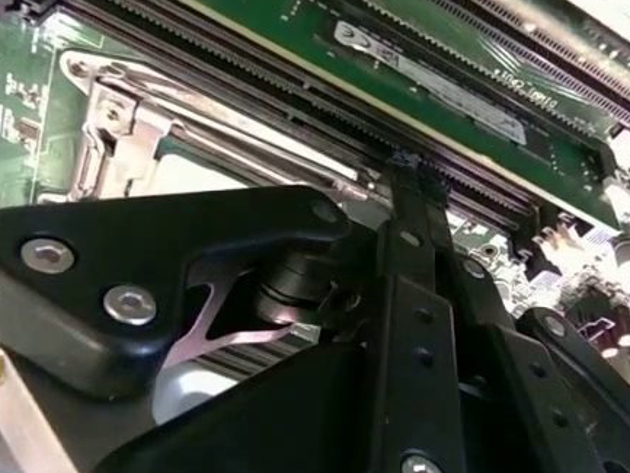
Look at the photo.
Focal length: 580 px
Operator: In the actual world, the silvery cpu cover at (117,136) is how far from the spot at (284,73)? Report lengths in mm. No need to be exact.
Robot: Approximately 54 mm.
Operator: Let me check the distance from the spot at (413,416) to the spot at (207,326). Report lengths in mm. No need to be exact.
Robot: Approximately 45 mm.
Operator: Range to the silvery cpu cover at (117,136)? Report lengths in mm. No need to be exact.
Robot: Approximately 164 mm.
